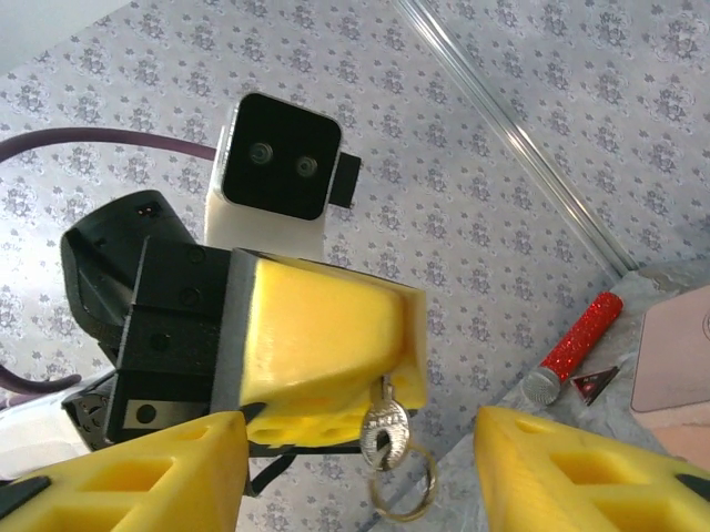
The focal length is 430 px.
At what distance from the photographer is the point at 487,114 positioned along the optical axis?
83.1 cm

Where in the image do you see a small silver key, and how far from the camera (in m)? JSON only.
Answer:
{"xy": [384, 428], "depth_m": 0.092}

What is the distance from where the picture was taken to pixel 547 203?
838 millimetres

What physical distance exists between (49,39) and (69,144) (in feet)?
0.637

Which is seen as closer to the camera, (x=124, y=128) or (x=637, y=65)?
(x=637, y=65)

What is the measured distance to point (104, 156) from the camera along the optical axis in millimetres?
714

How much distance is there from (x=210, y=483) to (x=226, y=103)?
2.570 ft

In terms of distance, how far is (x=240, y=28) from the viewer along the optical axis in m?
0.778

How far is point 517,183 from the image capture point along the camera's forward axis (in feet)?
2.730

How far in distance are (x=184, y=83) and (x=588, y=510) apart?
843mm

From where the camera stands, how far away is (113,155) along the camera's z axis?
71.6cm

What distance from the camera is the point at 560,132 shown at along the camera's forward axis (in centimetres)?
75.6

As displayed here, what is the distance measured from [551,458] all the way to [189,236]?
211 mm

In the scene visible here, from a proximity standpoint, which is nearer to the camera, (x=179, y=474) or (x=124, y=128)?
(x=179, y=474)

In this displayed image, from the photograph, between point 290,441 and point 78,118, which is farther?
point 78,118

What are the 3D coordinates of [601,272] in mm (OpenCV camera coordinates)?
(480, 11, 842)

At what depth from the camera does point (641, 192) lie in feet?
2.305

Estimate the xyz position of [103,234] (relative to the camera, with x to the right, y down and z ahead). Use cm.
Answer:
(-12.2, -1.6, 20.7)
